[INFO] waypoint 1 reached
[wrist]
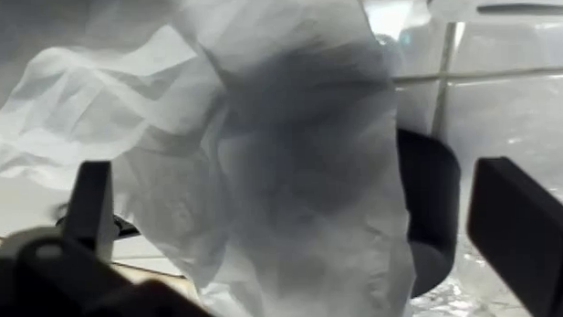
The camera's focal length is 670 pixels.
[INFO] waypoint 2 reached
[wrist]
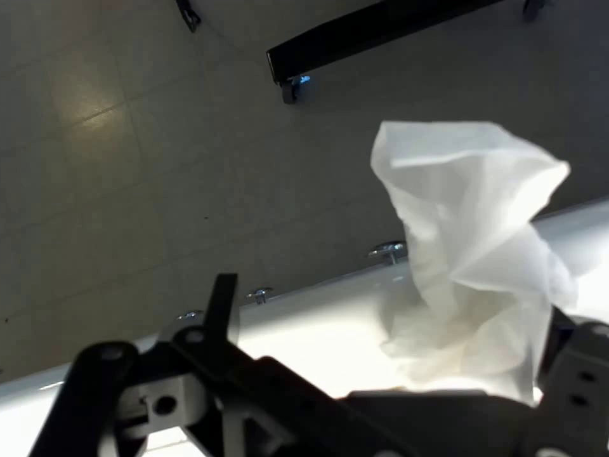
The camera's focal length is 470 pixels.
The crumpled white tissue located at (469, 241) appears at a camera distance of 15 centimeters.
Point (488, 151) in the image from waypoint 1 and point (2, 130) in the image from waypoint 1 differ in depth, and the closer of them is point (2, 130) in the image from waypoint 1.
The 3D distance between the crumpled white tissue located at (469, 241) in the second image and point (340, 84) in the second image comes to 107 centimeters.
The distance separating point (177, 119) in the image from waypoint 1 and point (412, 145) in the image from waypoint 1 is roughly 9 centimeters.
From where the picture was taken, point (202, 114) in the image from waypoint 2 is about 121 centimeters away.
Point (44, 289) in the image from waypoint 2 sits 126 centimeters from the camera.
